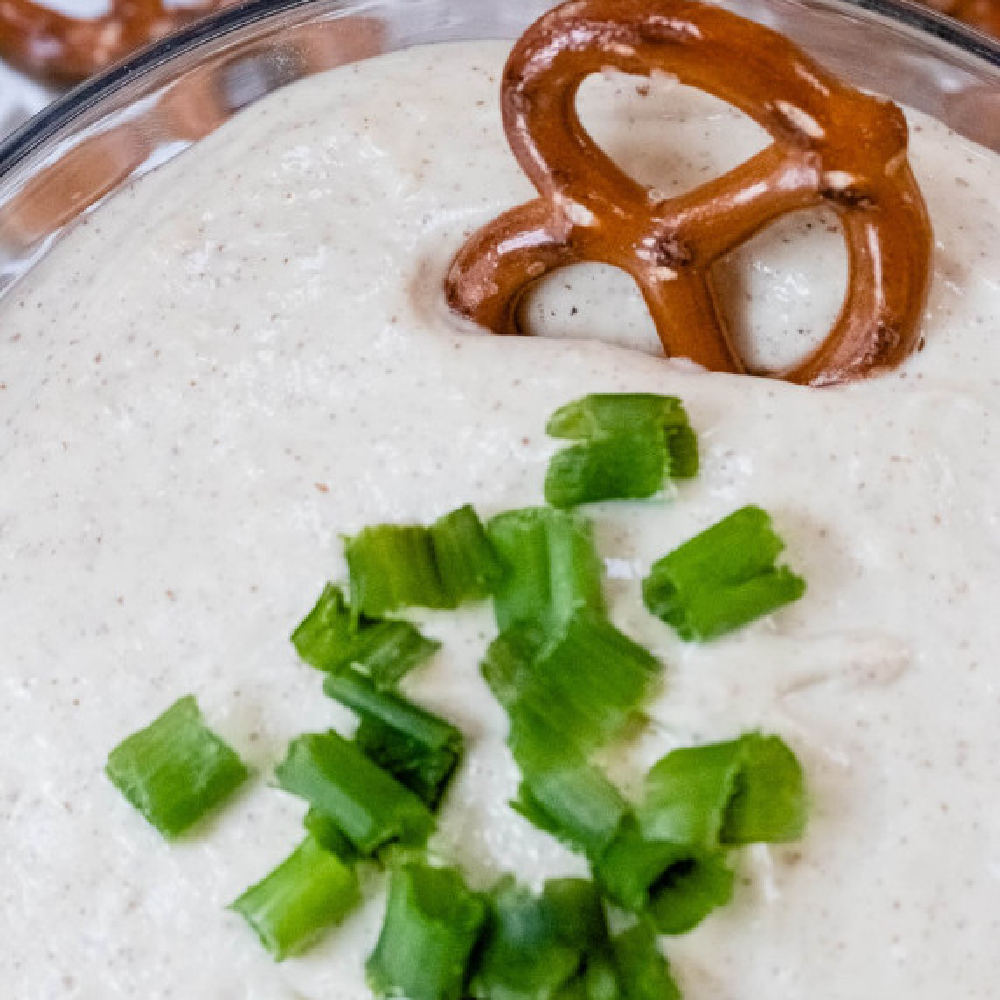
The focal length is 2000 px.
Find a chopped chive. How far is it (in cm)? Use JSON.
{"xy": [726, 794], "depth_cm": 17.5}
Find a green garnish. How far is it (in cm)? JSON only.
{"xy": [722, 577], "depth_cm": 18.3}
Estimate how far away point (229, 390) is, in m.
0.201
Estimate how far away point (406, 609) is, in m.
0.189
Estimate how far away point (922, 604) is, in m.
0.186
